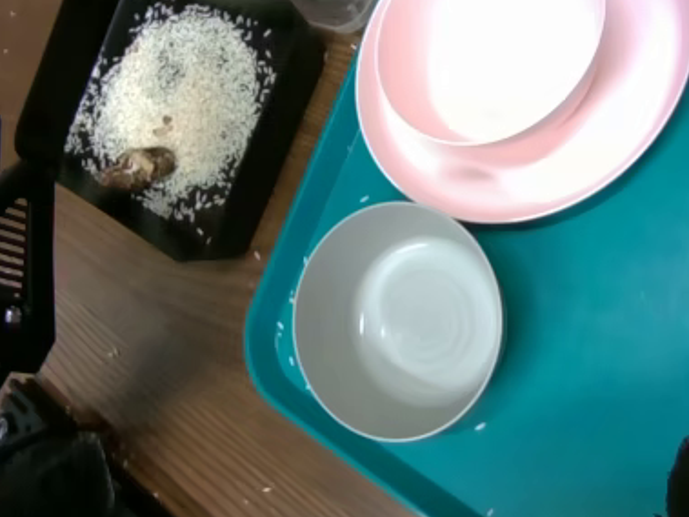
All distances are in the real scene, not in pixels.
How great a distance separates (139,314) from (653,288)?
373 millimetres

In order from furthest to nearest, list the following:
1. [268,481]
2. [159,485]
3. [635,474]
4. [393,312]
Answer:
[159,485] > [268,481] > [393,312] > [635,474]

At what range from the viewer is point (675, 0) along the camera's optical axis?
0.872ft

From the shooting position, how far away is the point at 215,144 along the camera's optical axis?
448 mm

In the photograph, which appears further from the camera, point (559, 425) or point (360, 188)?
point (360, 188)

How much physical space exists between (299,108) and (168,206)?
0.139 metres

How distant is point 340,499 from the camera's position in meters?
0.359

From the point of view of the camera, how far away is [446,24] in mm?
328

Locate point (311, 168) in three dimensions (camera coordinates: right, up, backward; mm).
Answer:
(-20, 58, -380)

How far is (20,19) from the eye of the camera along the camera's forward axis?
634 mm

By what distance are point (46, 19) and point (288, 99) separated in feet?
1.203

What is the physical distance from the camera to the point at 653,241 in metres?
0.276

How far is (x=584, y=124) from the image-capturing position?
11.35 inches

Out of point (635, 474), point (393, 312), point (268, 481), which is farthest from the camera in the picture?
point (268, 481)

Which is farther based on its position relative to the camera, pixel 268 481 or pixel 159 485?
pixel 159 485

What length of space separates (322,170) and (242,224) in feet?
0.227

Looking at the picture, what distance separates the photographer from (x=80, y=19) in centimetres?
52.5

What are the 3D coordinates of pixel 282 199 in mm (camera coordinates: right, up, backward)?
(-42, 41, -412)

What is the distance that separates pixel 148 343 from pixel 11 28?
0.407 meters

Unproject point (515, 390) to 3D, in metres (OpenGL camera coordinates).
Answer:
(0.090, -0.069, -0.305)

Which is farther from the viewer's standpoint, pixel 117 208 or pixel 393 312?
pixel 117 208

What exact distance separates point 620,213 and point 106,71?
45.3 cm

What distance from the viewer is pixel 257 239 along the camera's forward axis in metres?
0.419
